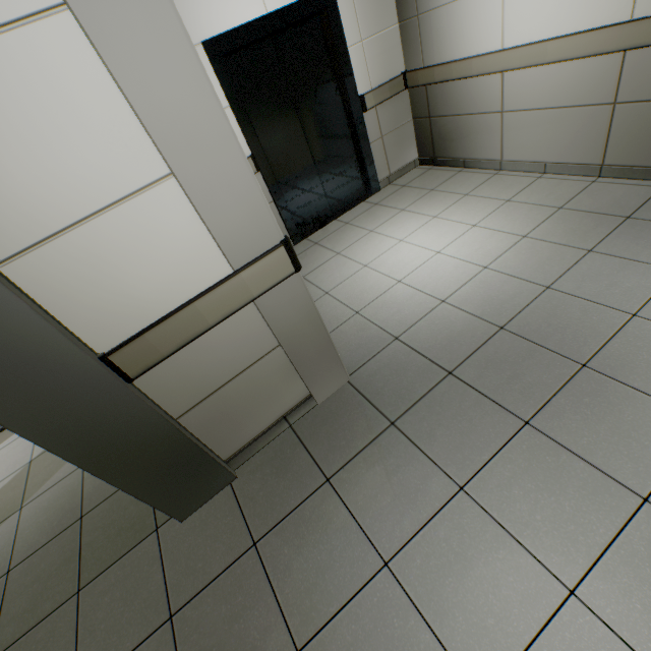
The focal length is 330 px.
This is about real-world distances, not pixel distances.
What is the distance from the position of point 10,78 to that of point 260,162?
283 centimetres

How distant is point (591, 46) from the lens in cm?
255

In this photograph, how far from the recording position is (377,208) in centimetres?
420

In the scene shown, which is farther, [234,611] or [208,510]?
[208,510]

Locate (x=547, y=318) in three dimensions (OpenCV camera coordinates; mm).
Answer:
(1459, -43, 2137)

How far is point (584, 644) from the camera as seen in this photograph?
113cm

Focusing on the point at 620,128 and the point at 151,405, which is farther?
the point at 620,128

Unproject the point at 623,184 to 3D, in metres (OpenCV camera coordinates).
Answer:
(2.62, -1.24, 2.87)

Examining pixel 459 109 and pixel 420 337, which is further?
pixel 459 109

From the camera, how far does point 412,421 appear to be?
1940 millimetres

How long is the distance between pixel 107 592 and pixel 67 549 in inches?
20.9

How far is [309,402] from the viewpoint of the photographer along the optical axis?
7.27 ft

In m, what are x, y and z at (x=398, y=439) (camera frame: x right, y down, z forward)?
(0.42, 0.66, 1.89)

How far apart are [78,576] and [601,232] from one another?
430 centimetres

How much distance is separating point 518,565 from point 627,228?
255cm

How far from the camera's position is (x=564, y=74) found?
2.83 meters

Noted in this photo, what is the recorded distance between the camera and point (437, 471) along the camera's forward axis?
66.7 inches

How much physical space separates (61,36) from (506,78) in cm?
375

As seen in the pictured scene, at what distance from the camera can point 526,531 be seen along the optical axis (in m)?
1.40

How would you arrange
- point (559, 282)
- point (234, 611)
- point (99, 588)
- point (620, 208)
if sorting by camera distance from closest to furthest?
point (234, 611), point (99, 588), point (559, 282), point (620, 208)

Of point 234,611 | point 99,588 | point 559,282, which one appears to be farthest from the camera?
point 559,282

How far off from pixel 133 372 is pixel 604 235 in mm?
3308

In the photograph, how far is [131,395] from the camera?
148cm
